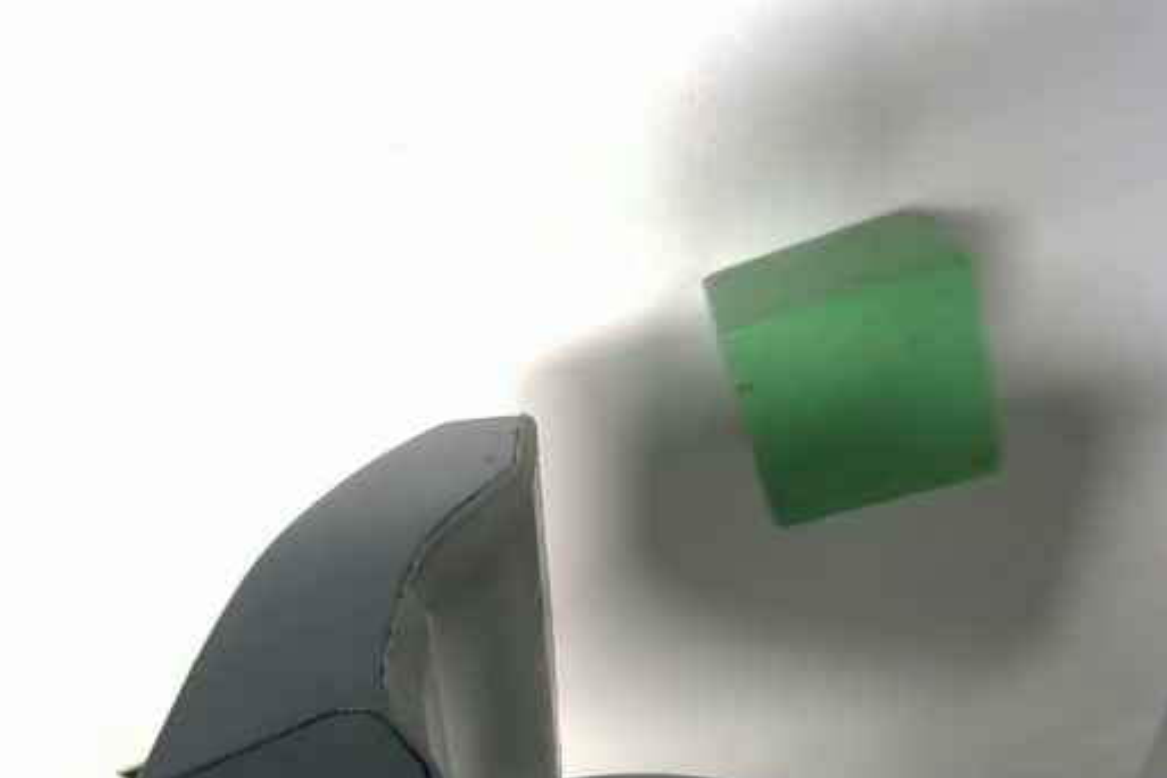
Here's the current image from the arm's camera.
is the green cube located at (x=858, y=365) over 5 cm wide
No
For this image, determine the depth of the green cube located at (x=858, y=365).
The camera is 14.6 cm from the green cube located at (x=858, y=365).
